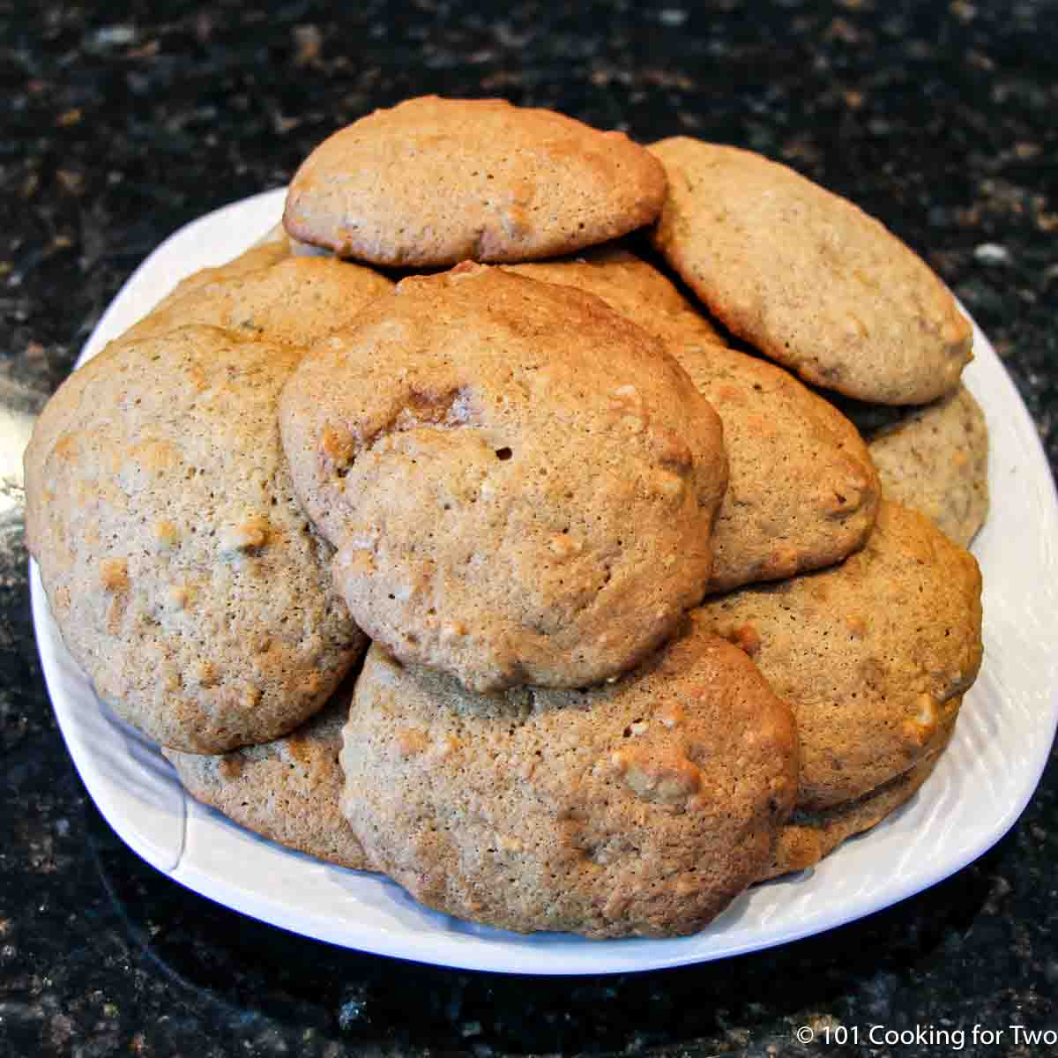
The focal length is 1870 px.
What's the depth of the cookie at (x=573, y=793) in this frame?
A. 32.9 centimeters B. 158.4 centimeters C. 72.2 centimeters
A
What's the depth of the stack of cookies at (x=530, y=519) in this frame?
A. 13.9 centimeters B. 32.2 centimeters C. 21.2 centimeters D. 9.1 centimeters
B
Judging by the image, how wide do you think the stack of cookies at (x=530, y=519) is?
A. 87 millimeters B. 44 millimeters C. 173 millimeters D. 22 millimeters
C
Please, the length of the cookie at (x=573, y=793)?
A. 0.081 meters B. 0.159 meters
A
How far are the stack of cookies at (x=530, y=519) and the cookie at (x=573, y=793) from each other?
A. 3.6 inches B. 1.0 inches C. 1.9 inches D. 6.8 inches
C
